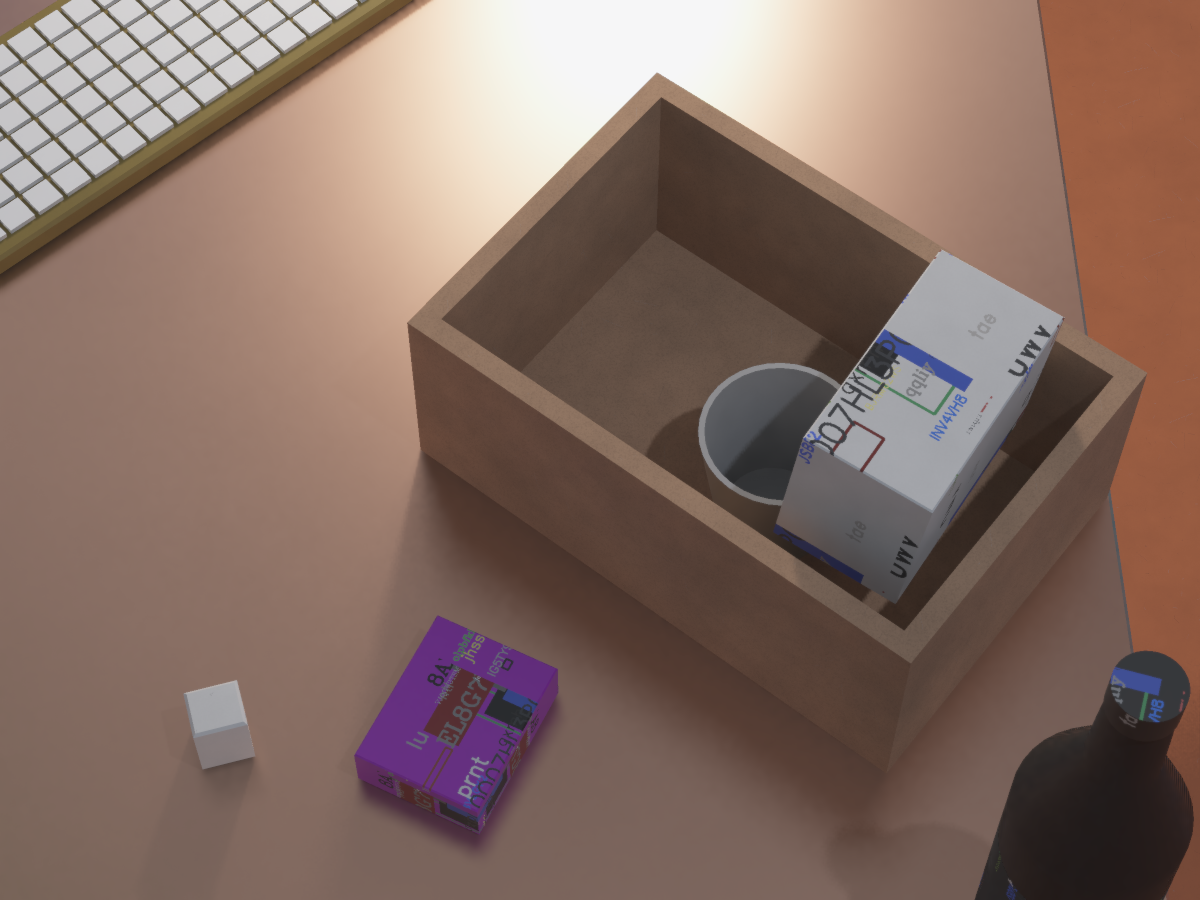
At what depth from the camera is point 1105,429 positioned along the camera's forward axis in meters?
1.298

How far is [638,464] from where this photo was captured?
1.279m

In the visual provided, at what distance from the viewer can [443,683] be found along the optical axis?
1321 mm

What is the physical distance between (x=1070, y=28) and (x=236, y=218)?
109.7 cm

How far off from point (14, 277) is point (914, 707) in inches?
21.75

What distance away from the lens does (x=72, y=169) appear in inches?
58.95

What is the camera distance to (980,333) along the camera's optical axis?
4.158 ft

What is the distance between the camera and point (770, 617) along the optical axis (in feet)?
4.225

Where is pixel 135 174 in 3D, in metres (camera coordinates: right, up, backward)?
(-0.259, 0.154, -1.504)

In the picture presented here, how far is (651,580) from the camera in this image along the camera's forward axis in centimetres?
134.8

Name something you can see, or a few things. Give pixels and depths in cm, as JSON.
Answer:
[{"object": "box", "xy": [457, 724], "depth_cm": 131.0}]

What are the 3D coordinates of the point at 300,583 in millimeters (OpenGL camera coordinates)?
(-153, -68, -1382)

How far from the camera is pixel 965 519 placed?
4.589 ft

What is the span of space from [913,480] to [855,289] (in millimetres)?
209

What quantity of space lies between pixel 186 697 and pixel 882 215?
0.419 meters

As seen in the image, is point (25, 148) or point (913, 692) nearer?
point (913, 692)

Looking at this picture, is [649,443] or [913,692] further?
[649,443]

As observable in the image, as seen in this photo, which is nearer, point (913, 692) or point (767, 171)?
point (913, 692)
